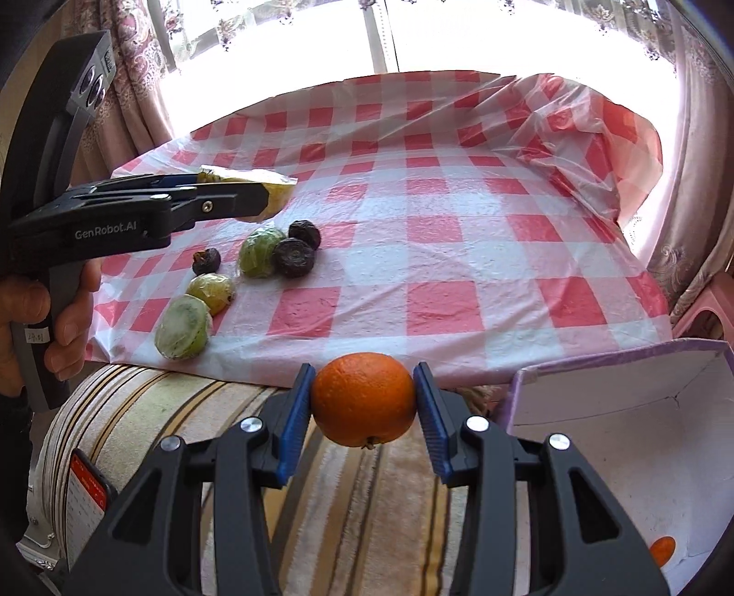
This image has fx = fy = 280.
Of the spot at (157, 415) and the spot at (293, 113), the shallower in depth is the spot at (157, 415).
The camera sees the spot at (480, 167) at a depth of 396 mm.
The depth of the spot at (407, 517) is 113 mm.
